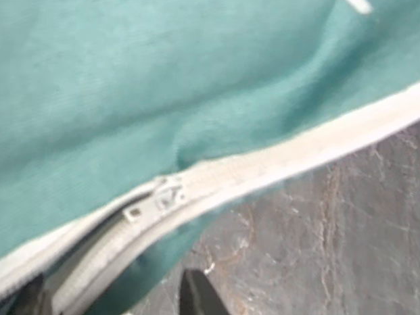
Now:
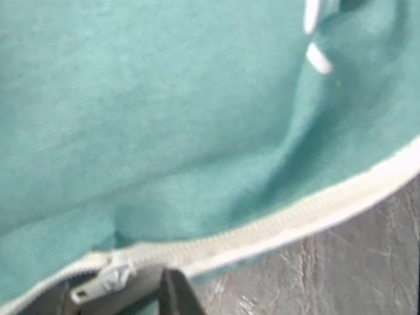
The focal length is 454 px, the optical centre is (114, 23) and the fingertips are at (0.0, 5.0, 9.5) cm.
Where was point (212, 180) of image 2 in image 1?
[266, 97]
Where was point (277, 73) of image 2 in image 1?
[324, 5]
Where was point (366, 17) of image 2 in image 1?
out of view
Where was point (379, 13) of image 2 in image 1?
out of view
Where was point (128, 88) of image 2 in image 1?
[203, 0]
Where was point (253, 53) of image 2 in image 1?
out of view
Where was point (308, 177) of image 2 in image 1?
[351, 95]
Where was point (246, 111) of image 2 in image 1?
[296, 36]
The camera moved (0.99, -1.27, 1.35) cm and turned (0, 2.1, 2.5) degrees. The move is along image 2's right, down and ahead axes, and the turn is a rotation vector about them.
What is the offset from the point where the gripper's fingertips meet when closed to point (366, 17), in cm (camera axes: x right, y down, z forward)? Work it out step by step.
Match in image 1: out of view, so can't triangulate
Estimated depth ≈ 10.2 cm
Right of the camera = (x − centre x) × depth / focal length = (366 − 114) × 10.2 / 454 = 5.7 cm
Down from the camera = (y − centre y) × depth / focal length = (17 − 23) × 10.2 / 454 = -0.1 cm
Offset = (right, down, depth) − fingertips = (5.7, -0.1, 10.2) − (0.0, 5.0, 9.5) = (5.7, -5.1, 0.7) cm
Would the fingertips close on that exact spot? no
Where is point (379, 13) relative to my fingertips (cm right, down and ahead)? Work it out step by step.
Match in image 1: out of view, so can't triangulate
Estimated depth ≈ 10.2 cm
Right of the camera = (x − centre x) × depth / focal length = (379 − 114) × 10.2 / 454 = 6.0 cm
Down from the camera = (y − centre y) × depth / focal length = (13 − 23) × 10.2 / 454 = -0.2 cm
Offset = (right, down, depth) − fingertips = (6.0, -0.2, 10.2) − (0.0, 5.0, 9.5) = (6.0, -5.2, 0.7) cm
Would the fingertips close on that exact spot? no
